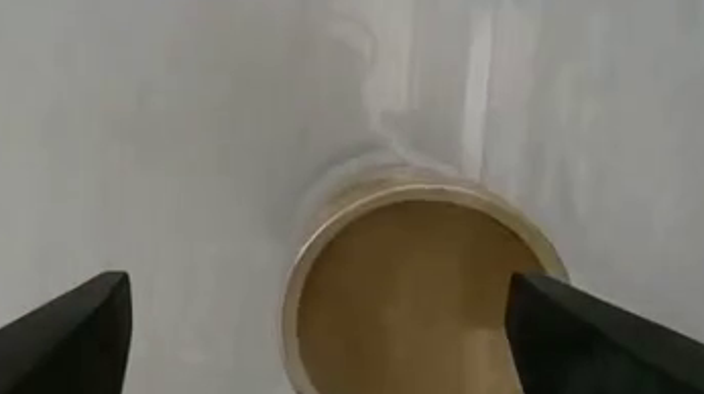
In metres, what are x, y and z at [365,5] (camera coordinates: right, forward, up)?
(0.004, 0.230, 0.067)

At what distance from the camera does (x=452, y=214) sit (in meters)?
0.127

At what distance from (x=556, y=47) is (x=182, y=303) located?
16.3 cm

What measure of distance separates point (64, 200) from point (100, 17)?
0.069m

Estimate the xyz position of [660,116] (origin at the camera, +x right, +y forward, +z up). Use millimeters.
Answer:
(106, 243, 28)

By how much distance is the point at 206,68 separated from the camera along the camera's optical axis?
0.230 meters

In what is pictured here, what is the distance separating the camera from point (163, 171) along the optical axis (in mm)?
236

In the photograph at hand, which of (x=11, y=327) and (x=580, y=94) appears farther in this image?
(x=580, y=94)

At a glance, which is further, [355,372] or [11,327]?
[355,372]

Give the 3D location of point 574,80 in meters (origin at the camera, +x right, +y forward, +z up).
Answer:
(0.076, 0.239, 0.041)

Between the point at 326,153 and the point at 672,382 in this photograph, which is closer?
the point at 672,382

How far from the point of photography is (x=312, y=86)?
0.768ft

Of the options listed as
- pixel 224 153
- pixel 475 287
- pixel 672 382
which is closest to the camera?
pixel 672 382

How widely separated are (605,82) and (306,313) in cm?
16.0

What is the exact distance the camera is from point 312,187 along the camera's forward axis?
9.48 inches

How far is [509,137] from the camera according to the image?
0.242 meters

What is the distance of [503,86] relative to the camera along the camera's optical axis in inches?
9.37

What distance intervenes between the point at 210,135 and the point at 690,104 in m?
0.168

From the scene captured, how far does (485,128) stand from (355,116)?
46 mm

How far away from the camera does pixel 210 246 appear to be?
0.243 m

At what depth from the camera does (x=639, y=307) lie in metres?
0.256

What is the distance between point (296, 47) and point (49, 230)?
0.115 m

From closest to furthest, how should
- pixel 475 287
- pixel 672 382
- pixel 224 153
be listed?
1. pixel 672 382
2. pixel 475 287
3. pixel 224 153
